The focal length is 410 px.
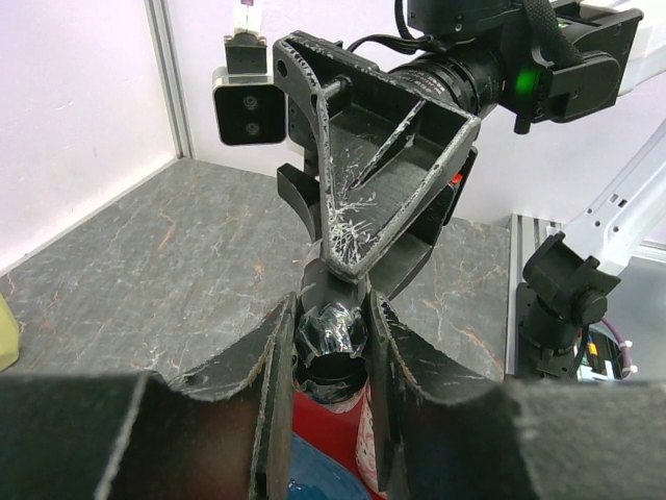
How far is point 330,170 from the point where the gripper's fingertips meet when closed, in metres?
0.05

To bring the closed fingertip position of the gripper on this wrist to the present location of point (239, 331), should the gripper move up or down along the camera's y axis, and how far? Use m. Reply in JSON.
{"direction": "down", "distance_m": 0.086}

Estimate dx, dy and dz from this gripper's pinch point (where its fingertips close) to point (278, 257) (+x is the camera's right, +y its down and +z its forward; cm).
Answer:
(-9.5, -0.8, 49.9)

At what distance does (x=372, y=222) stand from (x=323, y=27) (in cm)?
66.8

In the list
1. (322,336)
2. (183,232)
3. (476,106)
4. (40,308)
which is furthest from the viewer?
(183,232)

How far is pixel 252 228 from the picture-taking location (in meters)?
0.71

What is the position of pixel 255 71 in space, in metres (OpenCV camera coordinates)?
(-0.048, -0.104, 0.234)

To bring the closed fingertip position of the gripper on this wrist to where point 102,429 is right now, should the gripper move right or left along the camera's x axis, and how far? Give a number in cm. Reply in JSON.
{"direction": "left", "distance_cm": 1.7}

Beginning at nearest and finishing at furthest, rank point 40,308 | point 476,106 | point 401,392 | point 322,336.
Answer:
point 401,392, point 322,336, point 476,106, point 40,308

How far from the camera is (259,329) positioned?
0.11m

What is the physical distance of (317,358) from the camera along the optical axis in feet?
0.38

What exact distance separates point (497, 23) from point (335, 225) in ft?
0.53

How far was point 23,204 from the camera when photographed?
24.63 inches

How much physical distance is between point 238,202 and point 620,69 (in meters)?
0.63

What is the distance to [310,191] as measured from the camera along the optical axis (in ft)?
0.73

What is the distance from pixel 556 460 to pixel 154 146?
956 mm

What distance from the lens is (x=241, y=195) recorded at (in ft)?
2.59

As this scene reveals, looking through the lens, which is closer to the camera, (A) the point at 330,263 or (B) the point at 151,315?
(A) the point at 330,263

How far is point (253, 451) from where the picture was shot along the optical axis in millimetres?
60

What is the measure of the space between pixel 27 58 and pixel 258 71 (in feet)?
1.84

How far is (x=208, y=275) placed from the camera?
609 mm

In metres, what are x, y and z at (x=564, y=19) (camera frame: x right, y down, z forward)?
(0.146, -0.150, 0.261)

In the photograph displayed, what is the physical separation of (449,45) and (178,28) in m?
0.73

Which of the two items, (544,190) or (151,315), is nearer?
(151,315)

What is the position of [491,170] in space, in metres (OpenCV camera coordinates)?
(0.280, -0.148, 0.745)

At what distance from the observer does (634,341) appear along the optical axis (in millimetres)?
546

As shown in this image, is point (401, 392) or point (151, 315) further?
point (151, 315)
